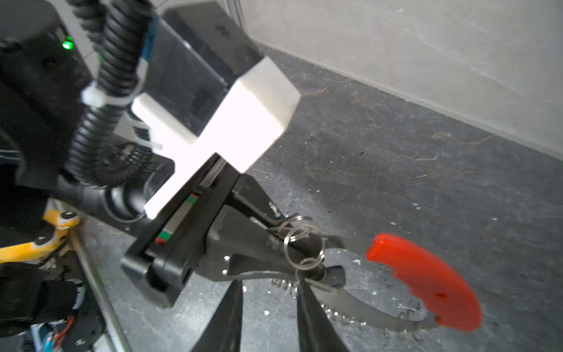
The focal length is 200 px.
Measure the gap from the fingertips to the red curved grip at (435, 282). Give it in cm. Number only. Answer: 9.3
